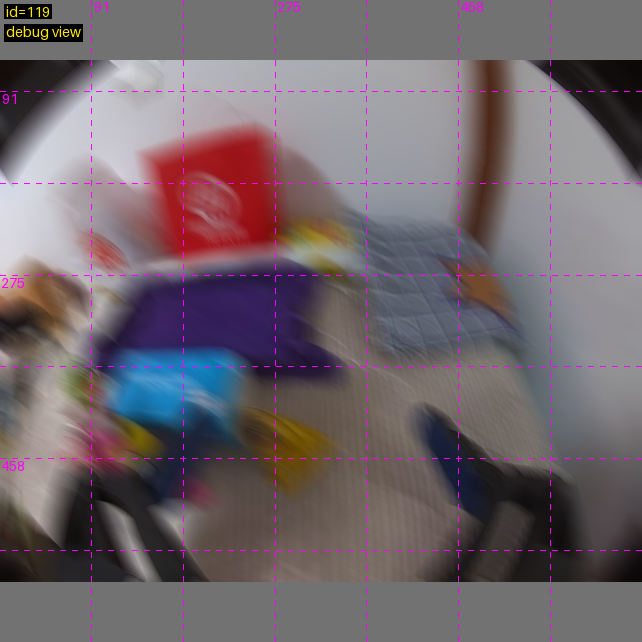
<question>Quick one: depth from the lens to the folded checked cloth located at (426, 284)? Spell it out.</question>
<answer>thirty-six centimetres</answer>
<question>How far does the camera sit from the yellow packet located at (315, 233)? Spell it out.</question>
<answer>forty-seven centimetres</answer>
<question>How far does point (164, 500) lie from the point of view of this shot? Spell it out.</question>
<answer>six centimetres</answer>
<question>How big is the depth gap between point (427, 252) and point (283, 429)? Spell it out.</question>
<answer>twenty-one centimetres</answer>
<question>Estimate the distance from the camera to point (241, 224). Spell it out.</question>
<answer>forty centimetres</answer>
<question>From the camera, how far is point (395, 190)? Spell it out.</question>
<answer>forty-seven centimetres</answer>
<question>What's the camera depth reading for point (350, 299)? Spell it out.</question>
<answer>forty centimetres</answer>
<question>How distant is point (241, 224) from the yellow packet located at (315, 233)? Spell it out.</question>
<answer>fifteen centimetres</answer>
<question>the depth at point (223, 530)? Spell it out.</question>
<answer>seventeen centimetres</answer>
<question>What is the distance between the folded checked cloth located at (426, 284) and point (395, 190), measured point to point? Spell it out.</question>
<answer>twenty-seven centimetres</answer>
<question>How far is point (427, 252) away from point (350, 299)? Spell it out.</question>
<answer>eighteen centimetres</answer>
